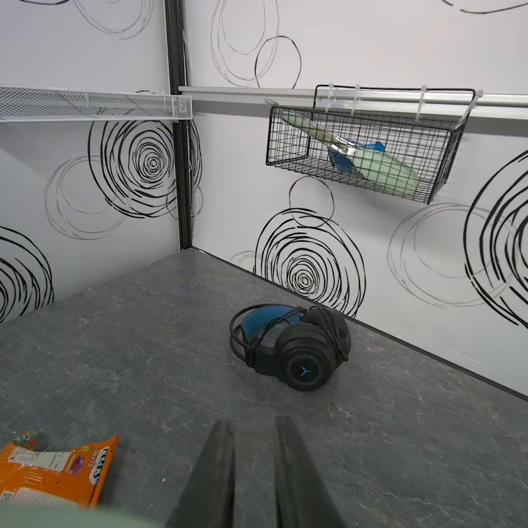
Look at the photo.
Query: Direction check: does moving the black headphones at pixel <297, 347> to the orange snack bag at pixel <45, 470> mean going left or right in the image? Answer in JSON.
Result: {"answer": "left"}
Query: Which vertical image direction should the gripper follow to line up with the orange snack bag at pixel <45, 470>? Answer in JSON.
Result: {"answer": "down"}
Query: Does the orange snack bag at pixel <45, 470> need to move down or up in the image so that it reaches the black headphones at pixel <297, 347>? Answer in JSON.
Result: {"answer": "up"}
